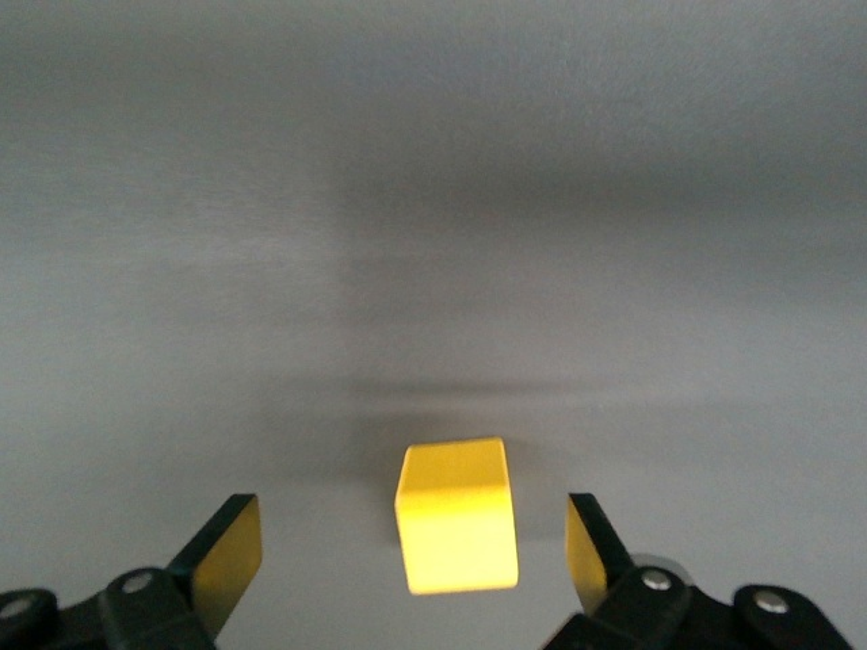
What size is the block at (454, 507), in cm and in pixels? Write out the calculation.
Actual size ≈ 6.9 cm
Opposite edges: (448, 441), (462, 592)
Apparent size = sqrt((462 - 448)^2 + (592 - 441)^2) = 152 px
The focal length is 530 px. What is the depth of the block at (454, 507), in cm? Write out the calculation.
Depth = focal length * actual size / apparent size = 530 * 6.9 / 152 = 24.1 cm
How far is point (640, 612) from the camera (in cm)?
9.5
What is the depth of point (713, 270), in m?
0.248
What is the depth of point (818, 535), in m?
0.276
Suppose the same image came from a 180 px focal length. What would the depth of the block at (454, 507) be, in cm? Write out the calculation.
Depth = focal length * actual size / apparent size = 180 * 6.9 / 152 = 8.2 cm
